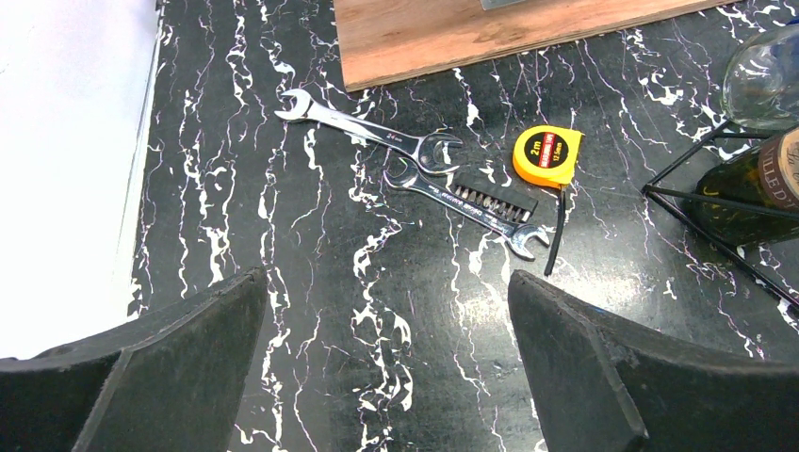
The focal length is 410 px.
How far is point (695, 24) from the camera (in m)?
0.423
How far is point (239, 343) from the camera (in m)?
0.124
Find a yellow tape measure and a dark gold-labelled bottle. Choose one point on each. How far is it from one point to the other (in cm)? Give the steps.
Yellow tape measure: at (547, 145), depth ≈ 37.8 cm
Dark gold-labelled bottle: at (756, 179), depth ≈ 28.0 cm
Difference across the image ≈ 11.7 cm
Depth difference = 37.8 - 28.0 = 9.8 cm
Straight-line distance = sqrt(difference across the image^2 + depth difference^2) = sqrt(11.7^2 + 9.8^2) = 15.3 cm
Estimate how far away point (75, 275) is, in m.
0.433
